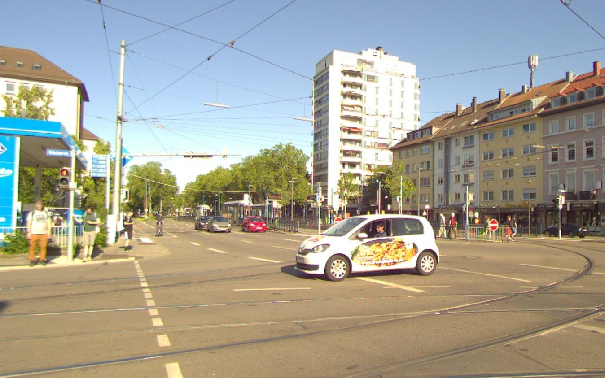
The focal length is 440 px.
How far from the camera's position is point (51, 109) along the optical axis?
164 feet

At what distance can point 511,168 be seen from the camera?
5770 centimetres

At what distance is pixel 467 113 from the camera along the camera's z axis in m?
70.3

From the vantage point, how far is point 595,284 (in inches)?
356

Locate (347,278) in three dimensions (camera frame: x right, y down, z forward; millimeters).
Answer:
(990, 1891, 9610)

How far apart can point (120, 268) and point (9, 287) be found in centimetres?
316

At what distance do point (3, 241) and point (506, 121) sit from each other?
5869cm

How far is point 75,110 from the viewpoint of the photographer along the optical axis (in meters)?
59.1

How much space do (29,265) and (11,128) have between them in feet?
30.5

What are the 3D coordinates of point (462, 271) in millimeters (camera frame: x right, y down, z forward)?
(4015, 1978, 10792)

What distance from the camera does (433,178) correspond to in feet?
239

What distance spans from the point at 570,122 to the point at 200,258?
168 ft

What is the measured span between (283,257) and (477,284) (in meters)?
6.76

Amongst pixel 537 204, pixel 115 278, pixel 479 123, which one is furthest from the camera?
pixel 479 123

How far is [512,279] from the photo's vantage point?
9560mm

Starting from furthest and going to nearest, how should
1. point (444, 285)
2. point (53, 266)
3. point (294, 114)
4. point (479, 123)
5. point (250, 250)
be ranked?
point (479, 123)
point (294, 114)
point (250, 250)
point (53, 266)
point (444, 285)

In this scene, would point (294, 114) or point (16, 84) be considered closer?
point (294, 114)

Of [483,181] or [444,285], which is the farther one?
[483,181]

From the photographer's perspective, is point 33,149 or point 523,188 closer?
point 33,149

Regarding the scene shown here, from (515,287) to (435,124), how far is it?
70421 mm

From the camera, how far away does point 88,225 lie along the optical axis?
49.0ft

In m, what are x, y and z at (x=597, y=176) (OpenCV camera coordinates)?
(32.45, -1.32, 46.77)

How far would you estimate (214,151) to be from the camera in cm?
3262
